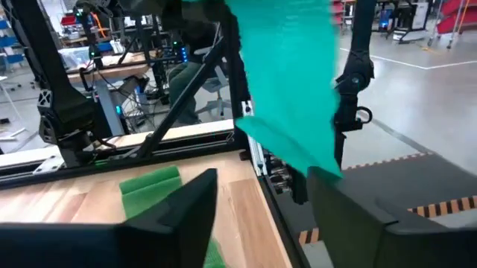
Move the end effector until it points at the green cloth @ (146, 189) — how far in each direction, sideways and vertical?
17.6 centimeters to the left / 17.8 centimeters down
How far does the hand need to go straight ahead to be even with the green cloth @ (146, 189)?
26.9 centimeters
